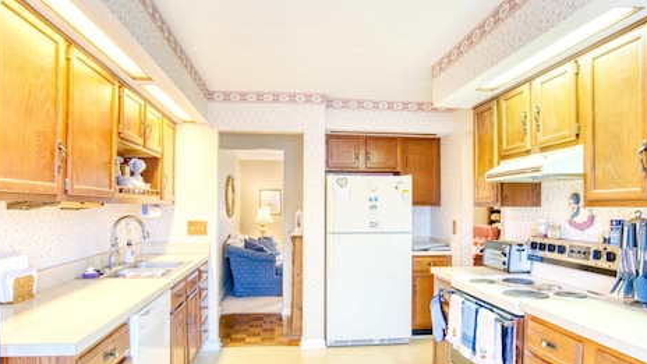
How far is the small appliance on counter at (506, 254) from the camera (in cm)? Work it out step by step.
Edge pixels: (482, 254), (530, 259)
Physical size ≈ 31.9 cm
Size in the image = √((530 - 482)² + (259 - 254)²) = 48 px
Focal length ≈ 390 px
Depth = focal length × physical size / size in the image = 390 × 31.9 / 48 = 259.2 cm
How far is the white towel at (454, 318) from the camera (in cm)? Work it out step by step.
Edge pixels: (455, 294), (453, 347)
Physical size ≈ 31.3 cm
Size in the image = √((455 - 453)² + (347 - 294)²) = 53 px
Depth = focal length × physical size / size in the image = 390 × 31.3 / 53 = 230.3 cm
